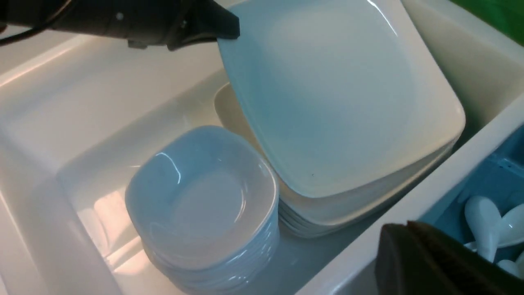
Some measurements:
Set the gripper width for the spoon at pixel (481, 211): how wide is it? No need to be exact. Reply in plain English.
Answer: From the image, the width of the spoon at pixel (481, 211) is estimated at 3cm.
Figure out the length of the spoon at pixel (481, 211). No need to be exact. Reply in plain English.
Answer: The estimated length of the spoon at pixel (481, 211) is 7cm.
